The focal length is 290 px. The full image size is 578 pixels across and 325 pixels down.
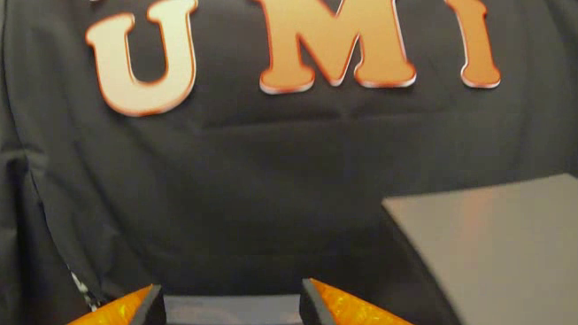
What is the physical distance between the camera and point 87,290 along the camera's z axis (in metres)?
0.624

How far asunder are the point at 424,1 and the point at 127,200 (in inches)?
38.74

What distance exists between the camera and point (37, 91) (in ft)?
1.884

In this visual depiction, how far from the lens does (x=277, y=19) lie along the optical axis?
22.25 inches

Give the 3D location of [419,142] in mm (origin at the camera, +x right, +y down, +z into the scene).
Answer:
(314, -55, 627)

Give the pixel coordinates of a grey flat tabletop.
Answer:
(528, 251)

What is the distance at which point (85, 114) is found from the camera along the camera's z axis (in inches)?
24.19

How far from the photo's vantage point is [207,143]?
0.623 meters

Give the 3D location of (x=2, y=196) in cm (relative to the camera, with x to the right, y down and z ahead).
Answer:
(-71.5, 10.0, 43.7)

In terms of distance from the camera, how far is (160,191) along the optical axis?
2.122 feet

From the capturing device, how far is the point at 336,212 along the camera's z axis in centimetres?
65.4

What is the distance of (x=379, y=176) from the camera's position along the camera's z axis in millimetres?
641

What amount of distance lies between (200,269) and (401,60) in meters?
0.781

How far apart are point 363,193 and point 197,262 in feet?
1.525

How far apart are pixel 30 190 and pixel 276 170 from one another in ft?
2.254
